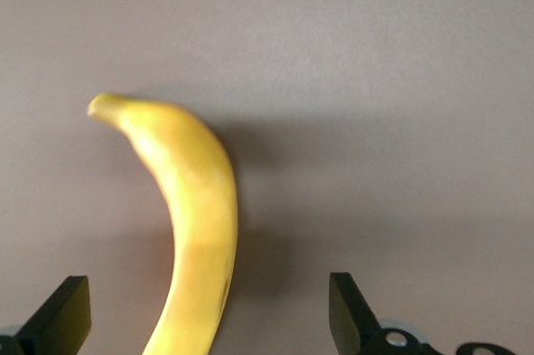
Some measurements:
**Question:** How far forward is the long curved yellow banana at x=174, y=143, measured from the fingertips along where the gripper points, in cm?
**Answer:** 5.6

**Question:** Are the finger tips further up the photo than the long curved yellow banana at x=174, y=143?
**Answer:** no

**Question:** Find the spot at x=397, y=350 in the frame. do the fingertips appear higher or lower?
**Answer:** higher

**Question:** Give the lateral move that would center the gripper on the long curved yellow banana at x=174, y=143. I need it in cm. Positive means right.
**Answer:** -2.3

